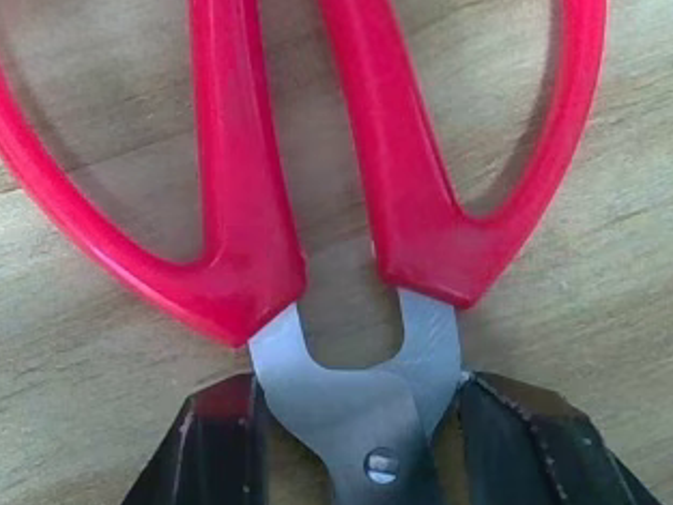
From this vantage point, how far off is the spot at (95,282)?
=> About 0.106 meters.
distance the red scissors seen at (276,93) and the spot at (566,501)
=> About 0.065 meters.
